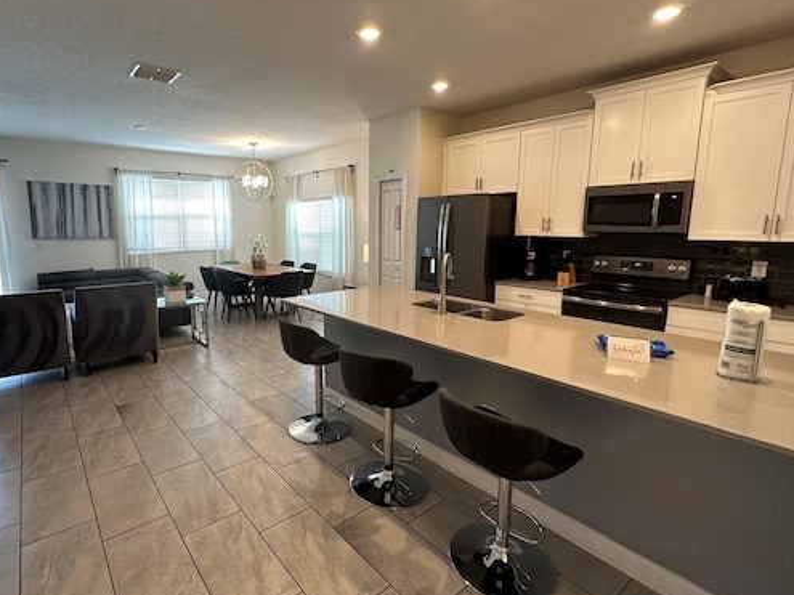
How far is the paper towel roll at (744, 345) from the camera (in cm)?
138.6
